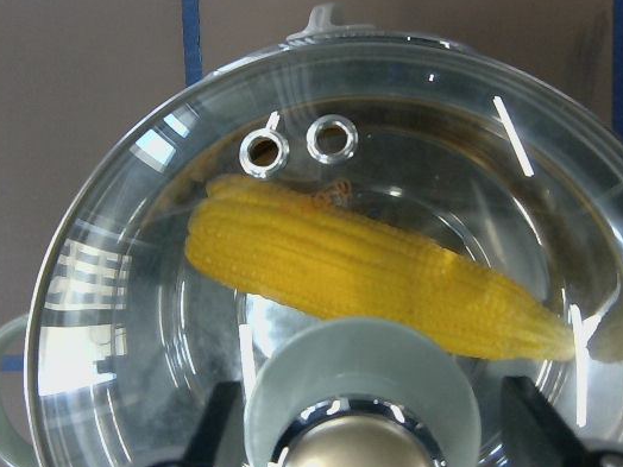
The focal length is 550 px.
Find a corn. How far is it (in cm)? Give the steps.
Position in the image: (279, 244)
Opposite edges: (194, 213), (572, 341)
Apparent size = √((572 - 194)² + (341 - 213)²) = 399 px
Physical size ≈ 17.4 cm
Depth = focal length · physical size / apparent size = 550 · 17.4 / 399 = 24.0 cm
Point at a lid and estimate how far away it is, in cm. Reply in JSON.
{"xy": [109, 327], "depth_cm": 22.2}
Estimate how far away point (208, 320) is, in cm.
27.4
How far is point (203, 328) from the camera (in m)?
0.27
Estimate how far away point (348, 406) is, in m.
0.13
